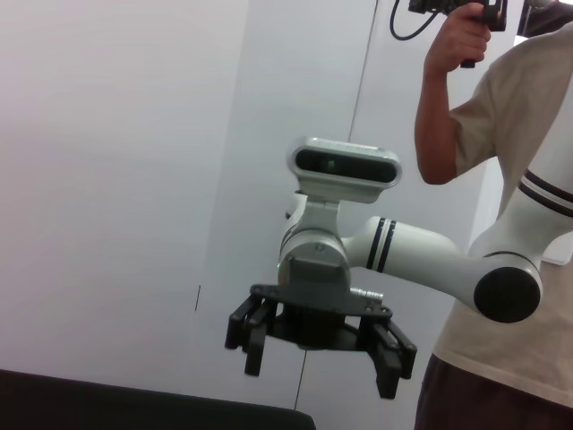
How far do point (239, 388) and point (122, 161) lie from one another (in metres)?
0.416

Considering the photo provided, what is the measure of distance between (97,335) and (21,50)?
17.32 inches

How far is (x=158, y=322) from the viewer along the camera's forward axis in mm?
886

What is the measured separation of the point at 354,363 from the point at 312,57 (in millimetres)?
570

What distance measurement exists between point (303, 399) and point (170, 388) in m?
0.220

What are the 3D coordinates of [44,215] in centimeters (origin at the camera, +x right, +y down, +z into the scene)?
(-35.5, -0.3, 82.8)

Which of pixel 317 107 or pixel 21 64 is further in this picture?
pixel 317 107

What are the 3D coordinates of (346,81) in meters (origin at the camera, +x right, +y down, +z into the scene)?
(0.129, -0.269, 1.076)

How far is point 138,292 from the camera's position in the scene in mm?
874

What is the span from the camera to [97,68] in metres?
0.823

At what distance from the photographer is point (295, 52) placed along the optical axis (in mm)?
1040

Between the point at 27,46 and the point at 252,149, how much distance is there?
36.8 centimetres

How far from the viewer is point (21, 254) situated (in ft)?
2.706

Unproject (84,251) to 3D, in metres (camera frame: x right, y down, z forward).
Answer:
(-0.302, 0.052, 0.847)

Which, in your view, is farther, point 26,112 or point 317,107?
point 317,107

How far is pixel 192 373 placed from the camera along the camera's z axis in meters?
0.903

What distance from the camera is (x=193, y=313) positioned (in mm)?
904

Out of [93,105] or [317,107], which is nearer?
[93,105]

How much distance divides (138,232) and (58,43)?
30.2 cm

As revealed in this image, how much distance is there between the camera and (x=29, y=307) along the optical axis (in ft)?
2.739

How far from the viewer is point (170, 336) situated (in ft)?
2.928
